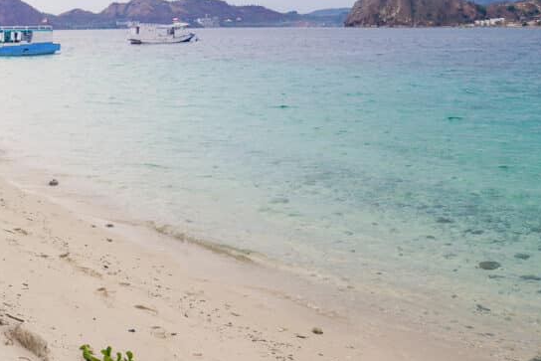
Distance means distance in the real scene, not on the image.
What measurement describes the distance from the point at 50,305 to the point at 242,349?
2165 millimetres

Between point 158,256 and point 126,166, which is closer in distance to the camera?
point 158,256

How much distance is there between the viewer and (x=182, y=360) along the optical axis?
5860 mm

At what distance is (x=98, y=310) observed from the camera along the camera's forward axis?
6587mm

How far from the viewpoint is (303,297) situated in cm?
864

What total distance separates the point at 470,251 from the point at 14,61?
215ft

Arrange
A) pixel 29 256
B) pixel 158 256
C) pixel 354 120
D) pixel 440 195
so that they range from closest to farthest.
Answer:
1. pixel 29 256
2. pixel 158 256
3. pixel 440 195
4. pixel 354 120

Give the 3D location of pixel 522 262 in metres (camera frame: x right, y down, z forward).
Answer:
(4.31, 1.37, 10.52)

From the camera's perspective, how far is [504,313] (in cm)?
854

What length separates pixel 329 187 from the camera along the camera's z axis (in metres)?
15.0

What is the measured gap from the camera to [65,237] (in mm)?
9582

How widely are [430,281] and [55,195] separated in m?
8.34

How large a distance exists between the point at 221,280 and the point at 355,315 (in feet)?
6.79

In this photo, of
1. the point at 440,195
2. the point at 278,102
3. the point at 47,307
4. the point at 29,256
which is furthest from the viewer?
the point at 278,102

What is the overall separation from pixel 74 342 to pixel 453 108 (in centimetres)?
2823

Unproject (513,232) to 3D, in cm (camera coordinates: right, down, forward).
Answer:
(480, 99, 1208)

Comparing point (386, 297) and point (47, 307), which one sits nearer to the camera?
point (47, 307)

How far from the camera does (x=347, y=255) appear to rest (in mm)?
10428

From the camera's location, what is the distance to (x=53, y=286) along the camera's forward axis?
272 inches

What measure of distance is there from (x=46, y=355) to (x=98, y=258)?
12.8 feet

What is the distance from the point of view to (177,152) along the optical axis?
746 inches

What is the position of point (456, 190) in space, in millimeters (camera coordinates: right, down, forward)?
(4702, 214, 15228)

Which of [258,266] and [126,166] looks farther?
[126,166]
